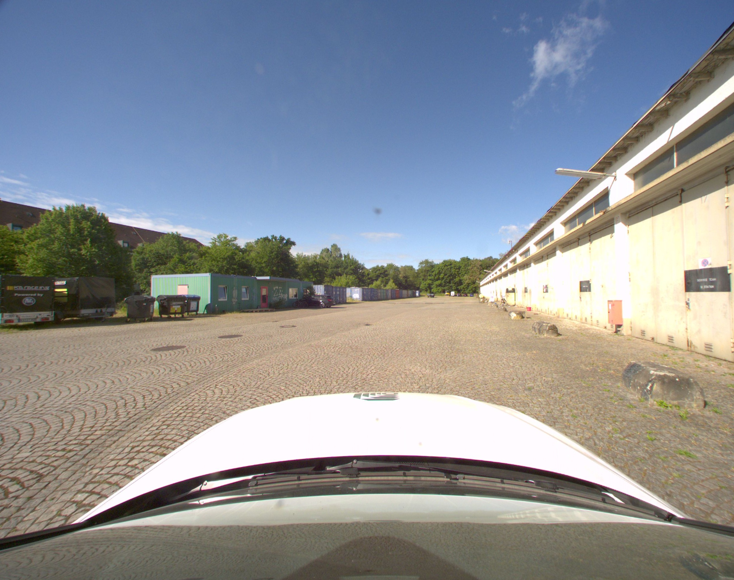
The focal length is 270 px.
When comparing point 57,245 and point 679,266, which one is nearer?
point 679,266

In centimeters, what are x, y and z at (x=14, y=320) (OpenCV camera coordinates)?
(-1548, 138, 1187)

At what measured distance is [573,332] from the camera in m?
9.27

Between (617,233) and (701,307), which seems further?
(617,233)

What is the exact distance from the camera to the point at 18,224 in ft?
167

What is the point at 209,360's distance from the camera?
6666mm

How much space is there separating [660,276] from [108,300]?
2336 centimetres

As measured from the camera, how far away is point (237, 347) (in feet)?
27.3

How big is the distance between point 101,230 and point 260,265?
23226mm

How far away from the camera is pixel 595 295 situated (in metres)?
10.5

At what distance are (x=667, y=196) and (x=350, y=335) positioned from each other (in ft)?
31.7

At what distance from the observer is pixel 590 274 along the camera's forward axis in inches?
431

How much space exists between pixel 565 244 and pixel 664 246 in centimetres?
734

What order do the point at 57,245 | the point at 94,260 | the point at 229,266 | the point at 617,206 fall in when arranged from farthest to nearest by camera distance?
the point at 229,266 → the point at 94,260 → the point at 57,245 → the point at 617,206

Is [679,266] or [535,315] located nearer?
[679,266]

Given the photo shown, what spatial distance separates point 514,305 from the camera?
2892 centimetres

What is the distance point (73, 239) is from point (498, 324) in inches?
1930

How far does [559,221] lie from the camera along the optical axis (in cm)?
1396

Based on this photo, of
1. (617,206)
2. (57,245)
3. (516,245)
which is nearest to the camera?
(617,206)

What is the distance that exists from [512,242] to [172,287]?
29061 millimetres

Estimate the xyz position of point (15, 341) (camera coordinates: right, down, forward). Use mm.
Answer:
(-12216, 1787, 9420)

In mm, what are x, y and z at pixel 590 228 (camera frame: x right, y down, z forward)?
(8344, -2261, 10504)

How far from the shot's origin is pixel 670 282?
6.58 metres
